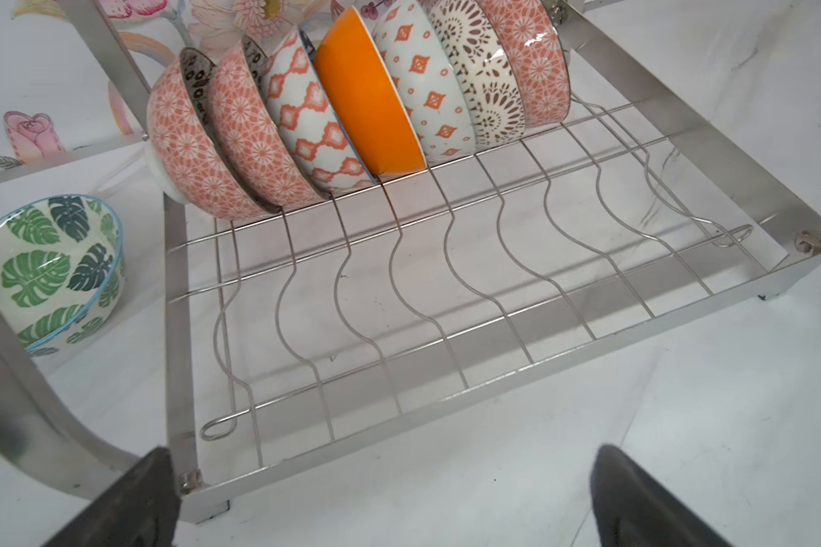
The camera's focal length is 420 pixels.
**Question:** Up or down in the image to point at the orange bowl at column 369, row 93?
**Answer:** Up.

**Question:** How much lateral travel brings the tool tip in line with the orange bowl at column 369, row 93 in inches?
**Answer:** Left by 0.4 inches.

**Question:** For alignment with the green leaf bowl at column 48, row 270, would you move the gripper left or right?
**Answer:** Left.

